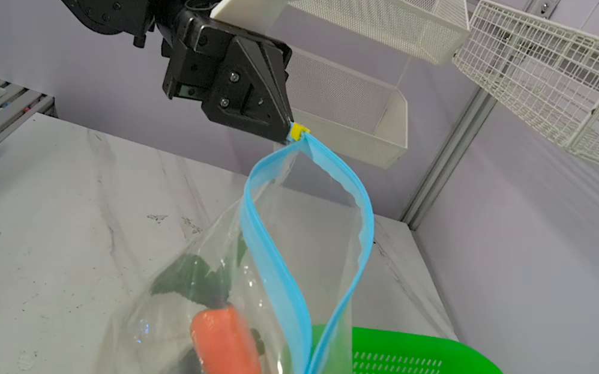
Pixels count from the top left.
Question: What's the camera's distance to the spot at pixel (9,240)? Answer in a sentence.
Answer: The depth of the spot at pixel (9,240) is 45.2 cm.

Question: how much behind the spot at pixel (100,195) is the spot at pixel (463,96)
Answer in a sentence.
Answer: Relative to the camera, the spot at pixel (463,96) is deeper than the spot at pixel (100,195) by 18.6 cm.

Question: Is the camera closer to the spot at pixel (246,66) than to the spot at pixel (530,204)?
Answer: yes

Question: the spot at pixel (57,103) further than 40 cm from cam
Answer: yes

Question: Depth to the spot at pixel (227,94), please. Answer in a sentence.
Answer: The spot at pixel (227,94) appears at a camera distance of 31.7 cm.

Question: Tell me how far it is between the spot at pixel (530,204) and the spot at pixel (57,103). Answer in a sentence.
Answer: Between the spot at pixel (530,204) and the spot at pixel (57,103), the distance is 79.7 cm.

